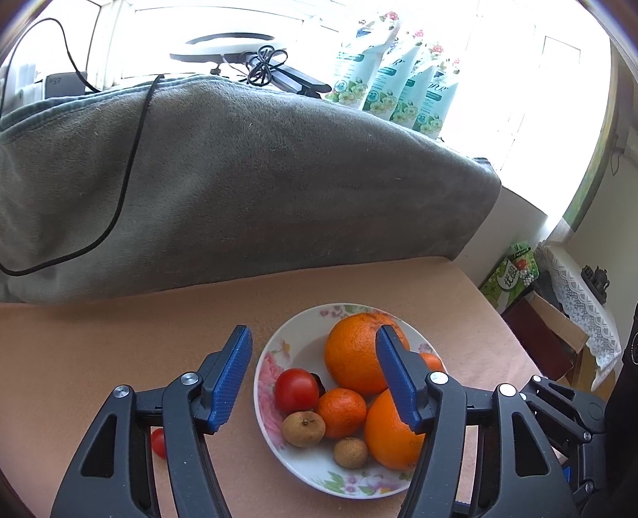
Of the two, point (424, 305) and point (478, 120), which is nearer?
point (424, 305)

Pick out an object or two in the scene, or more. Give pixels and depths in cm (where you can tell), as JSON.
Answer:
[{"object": "black cable", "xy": [128, 166]}, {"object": "small red cherry tomato", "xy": [158, 441]}, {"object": "floral plate", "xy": [274, 353], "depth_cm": 17.4}, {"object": "grey blanket-covered mound", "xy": [238, 178], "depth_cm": 15.8}]

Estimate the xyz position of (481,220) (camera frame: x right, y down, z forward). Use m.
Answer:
(0.281, -0.068, 0.361)

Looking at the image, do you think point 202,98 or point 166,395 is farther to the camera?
point 202,98

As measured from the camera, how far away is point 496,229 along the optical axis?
470 millimetres

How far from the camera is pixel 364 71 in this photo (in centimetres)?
29.0

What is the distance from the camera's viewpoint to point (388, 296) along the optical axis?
292 mm

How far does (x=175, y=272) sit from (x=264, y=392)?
126 millimetres

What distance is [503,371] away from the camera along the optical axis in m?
0.241

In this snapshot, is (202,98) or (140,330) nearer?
(202,98)

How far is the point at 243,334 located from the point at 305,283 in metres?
0.163

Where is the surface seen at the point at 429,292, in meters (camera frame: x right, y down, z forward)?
(0.153, 0.046, 0.321)

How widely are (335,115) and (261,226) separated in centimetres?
10.7

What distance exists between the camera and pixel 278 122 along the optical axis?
0.150m

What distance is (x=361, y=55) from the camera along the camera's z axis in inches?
10.81

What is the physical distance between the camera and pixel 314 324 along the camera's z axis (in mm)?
209

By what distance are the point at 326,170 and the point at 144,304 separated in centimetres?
20.2

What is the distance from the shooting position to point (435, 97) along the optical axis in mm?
357
